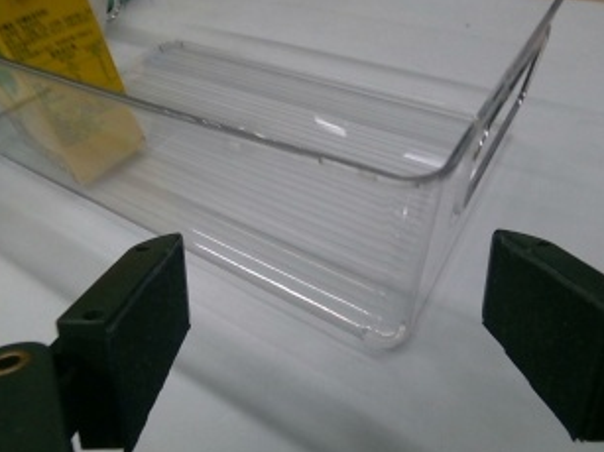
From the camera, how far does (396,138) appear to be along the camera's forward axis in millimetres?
233

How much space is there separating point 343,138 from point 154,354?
18.0 cm

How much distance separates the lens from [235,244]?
7.56 inches

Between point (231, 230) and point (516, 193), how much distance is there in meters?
0.14

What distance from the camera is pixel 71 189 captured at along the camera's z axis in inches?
8.74

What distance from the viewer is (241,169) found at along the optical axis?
8.81 inches

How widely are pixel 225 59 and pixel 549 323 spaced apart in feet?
0.94

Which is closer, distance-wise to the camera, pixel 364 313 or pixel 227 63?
pixel 364 313

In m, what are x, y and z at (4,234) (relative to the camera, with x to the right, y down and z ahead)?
(-0.144, 0.004, 0.205)

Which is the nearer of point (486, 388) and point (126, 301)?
point (126, 301)

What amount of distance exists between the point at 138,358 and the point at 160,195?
15.4 cm

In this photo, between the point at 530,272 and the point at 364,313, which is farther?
the point at 364,313

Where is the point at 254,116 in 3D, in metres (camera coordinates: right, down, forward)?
(-0.028, -0.065, 0.256)

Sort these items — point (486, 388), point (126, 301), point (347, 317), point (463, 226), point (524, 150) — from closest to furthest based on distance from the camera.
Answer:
1. point (126, 301)
2. point (486, 388)
3. point (347, 317)
4. point (463, 226)
5. point (524, 150)

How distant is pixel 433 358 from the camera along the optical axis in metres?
0.15

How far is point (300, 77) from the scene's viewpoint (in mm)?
284

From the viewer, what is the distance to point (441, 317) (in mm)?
161

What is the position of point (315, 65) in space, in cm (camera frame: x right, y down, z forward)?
(0.9, -11.0, 29.4)

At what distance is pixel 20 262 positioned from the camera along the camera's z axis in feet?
0.63

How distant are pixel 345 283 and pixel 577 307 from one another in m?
0.11

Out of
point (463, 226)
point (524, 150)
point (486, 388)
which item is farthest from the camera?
point (524, 150)

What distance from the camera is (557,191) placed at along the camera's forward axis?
0.20 metres

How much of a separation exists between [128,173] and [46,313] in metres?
0.08
